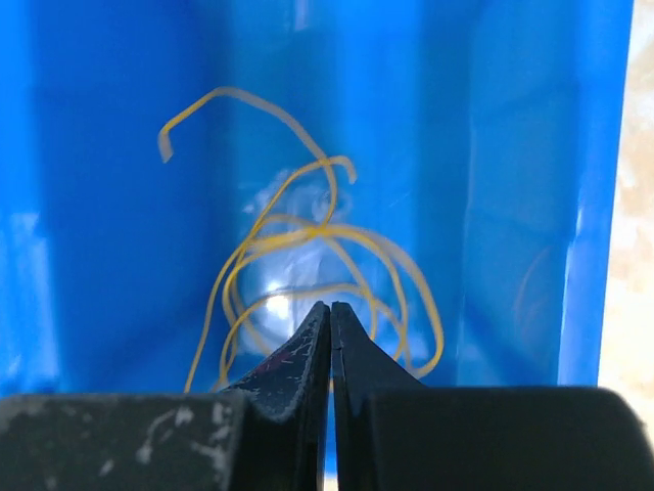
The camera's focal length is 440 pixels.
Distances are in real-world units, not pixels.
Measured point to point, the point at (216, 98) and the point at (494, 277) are 151 millimetres apart.
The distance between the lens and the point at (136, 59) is 153 millimetres.
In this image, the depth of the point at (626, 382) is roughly 216 millimetres.
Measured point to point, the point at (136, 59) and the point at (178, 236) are 69 millimetres apart.
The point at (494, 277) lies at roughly 163 millimetres from the camera.
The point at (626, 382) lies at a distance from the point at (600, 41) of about 190 millimetres.
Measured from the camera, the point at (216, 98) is 214 millimetres away.
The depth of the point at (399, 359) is 226 millimetres.
